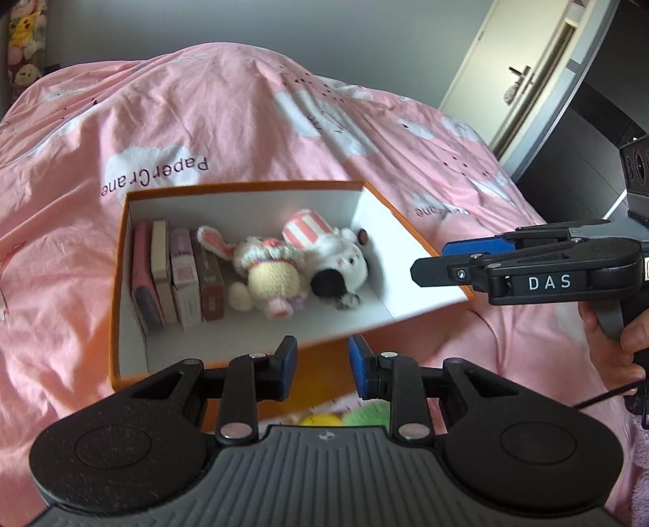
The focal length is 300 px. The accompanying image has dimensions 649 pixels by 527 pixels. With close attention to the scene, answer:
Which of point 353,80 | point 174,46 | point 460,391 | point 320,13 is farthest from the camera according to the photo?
point 353,80

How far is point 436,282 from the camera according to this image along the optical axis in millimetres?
180

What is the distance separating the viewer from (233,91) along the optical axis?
446 mm

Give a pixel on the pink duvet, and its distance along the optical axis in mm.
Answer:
(227, 106), 437 mm

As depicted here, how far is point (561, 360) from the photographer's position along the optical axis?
264mm

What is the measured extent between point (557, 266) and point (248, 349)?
11.13 inches

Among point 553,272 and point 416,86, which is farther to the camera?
point 416,86

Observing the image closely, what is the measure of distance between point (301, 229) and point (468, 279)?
224 mm

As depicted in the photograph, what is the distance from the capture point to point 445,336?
0.290 meters

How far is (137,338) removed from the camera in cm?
22.5

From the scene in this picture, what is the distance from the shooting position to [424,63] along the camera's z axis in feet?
6.255

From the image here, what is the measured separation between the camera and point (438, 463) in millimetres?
48

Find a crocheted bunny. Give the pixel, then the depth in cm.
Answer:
(263, 276), 28.6 cm

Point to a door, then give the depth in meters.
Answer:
(523, 69), 1.414 meters

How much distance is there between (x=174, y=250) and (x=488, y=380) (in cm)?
29.7

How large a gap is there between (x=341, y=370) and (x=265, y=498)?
0.622 feet

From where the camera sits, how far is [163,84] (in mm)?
414

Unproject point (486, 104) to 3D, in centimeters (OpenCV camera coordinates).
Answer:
(122.9, -127.8, 183.2)

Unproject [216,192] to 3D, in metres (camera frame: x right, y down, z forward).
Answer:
(-0.119, -0.086, 0.307)

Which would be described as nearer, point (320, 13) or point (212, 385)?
point (212, 385)
